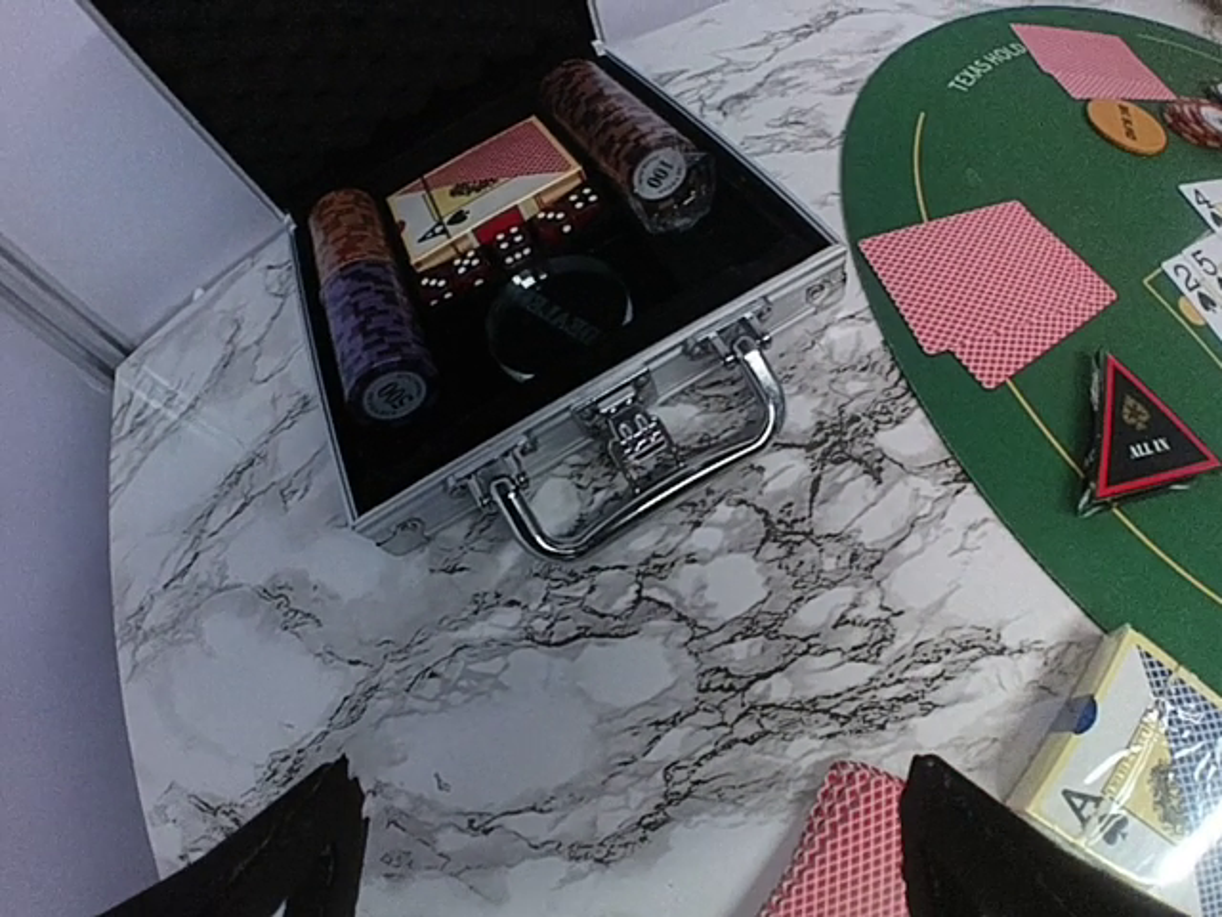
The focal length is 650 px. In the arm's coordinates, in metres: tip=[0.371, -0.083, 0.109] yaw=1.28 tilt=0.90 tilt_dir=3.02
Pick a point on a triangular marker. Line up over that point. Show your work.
Triangular marker: at (1148, 447)
Spot straight below the gripper: (700, 783)
Gap right in the picture ≈ 0.171 m
Gap up in the picture ≈ 0.089 m
Picture right, in the arm's axes = (cos(yaw), sin(yaw)) = (cos(1.28), sin(1.28)) = (0.287, 0.958)
Picture up, in the arm's axes = (-sin(yaw), cos(yaw)) = (-0.958, 0.287)
Move = gap right · picture right + gap up · picture up = 0.171 · (0.287, 0.958) + 0.089 · (-0.958, 0.287) = (-0.036, 0.189) m
Target = tip + move = (0.371, -0.083) + (-0.036, 0.189) = (0.335, 0.106) m
Distance to move = √((-0.036)² + 0.189²) = 0.192 m
Lined up before moving (within 0.02 m)? 0.192 ≥ 0.02, so no
